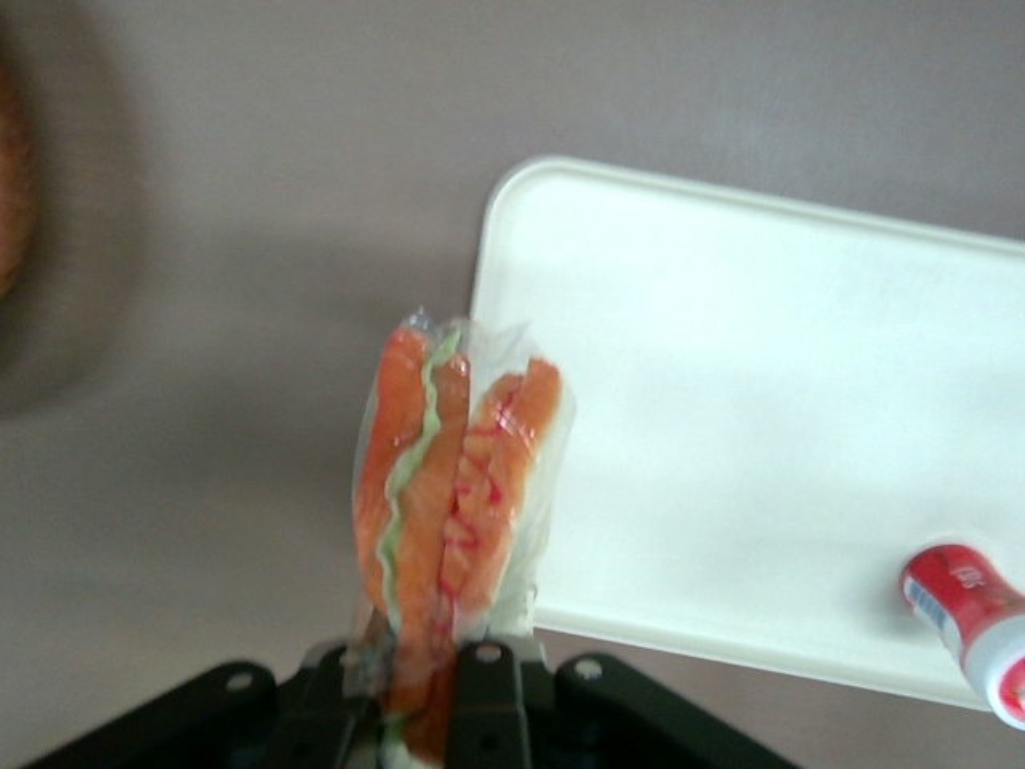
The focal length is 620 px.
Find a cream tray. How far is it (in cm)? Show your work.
Pixel: (755, 418)
Edge pixels: (707, 656), (791, 203)
Span in the image = √((791 − 707)² + (656 − 203)²) = 461 px
True span ≈ 27.0 cm
Depth = focal length × true span ÷ span in the image = 620 × 27.0 ÷ 461 = 36.3 cm
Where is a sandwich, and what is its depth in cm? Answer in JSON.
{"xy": [457, 483], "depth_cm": 14.8}
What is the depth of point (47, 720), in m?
0.446
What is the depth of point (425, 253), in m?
0.331
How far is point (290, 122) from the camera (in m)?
0.315
